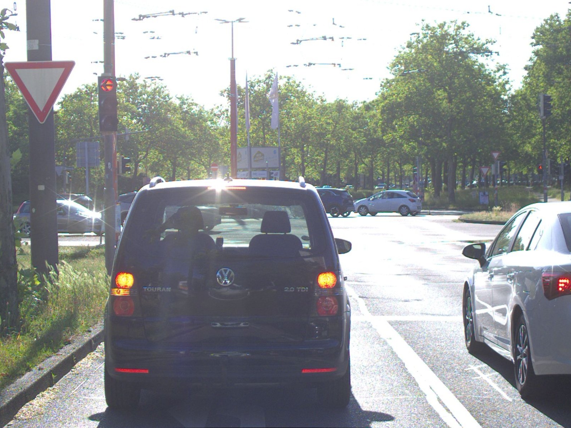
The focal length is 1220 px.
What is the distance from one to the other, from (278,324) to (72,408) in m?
1.76

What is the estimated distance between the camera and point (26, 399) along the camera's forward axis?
8487 mm

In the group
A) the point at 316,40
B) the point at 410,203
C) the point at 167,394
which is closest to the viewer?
the point at 167,394

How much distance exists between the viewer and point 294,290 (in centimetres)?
799

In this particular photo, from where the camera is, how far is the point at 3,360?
31.9ft

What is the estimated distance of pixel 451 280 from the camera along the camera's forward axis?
72.6 ft

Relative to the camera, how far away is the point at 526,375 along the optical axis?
9387 mm

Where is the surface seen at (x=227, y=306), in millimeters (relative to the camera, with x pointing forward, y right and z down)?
(8054, -382, 606)

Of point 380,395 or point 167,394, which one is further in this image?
point 380,395

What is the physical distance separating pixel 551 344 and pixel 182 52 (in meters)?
25.2

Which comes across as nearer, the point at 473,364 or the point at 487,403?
the point at 487,403

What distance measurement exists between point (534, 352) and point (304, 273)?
6.81 feet

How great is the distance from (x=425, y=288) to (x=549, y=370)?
457 inches

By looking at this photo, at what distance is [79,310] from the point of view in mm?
13320

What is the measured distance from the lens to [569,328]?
27.3ft

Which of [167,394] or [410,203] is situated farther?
[410,203]

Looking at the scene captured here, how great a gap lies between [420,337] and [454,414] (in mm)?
4506

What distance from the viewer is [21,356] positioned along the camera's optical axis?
10.2 meters

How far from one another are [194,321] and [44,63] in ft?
24.0

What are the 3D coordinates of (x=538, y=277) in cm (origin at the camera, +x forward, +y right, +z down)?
(896, 184, 46)

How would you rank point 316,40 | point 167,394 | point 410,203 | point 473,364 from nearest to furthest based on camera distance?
point 167,394 < point 473,364 < point 316,40 < point 410,203

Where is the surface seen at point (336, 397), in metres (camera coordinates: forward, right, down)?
(8.48, 0.35, 1.27)

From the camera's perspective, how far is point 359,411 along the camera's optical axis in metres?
8.68
